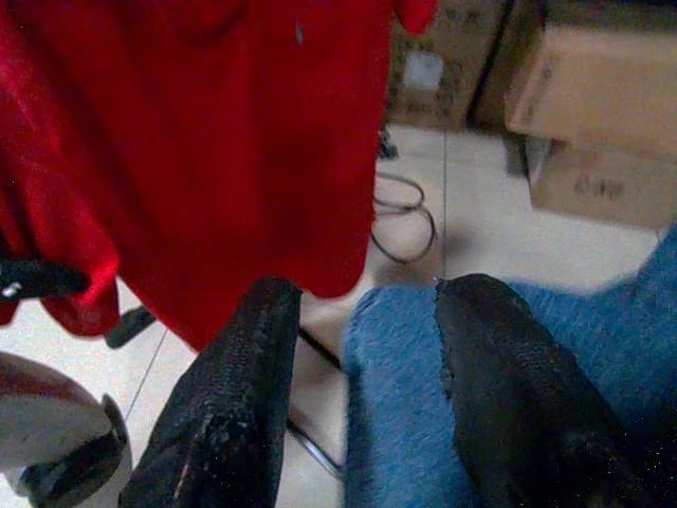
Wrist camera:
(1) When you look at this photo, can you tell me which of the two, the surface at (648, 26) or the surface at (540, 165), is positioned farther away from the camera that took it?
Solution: The surface at (540, 165).
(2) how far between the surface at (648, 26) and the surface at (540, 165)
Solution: 32.7 cm.
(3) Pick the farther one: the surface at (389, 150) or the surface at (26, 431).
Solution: The surface at (389, 150).
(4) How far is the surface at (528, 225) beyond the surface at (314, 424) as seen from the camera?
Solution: 29.9 cm.
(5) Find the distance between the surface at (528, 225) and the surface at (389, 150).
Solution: 40.1 cm.
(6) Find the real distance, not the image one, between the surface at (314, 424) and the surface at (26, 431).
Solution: 48.6 cm.
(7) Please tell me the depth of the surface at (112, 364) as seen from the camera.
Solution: 79.1 cm.
